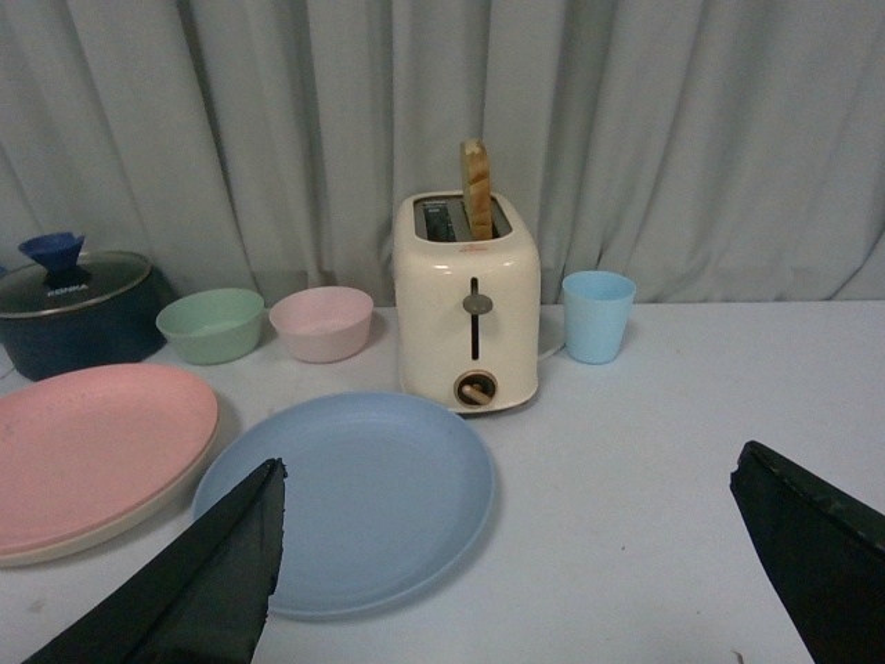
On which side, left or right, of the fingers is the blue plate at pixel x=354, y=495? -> From what I can see, left.
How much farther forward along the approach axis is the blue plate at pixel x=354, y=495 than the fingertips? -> 9.5 in forward.
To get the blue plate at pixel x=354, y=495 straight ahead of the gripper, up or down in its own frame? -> Move the gripper down.
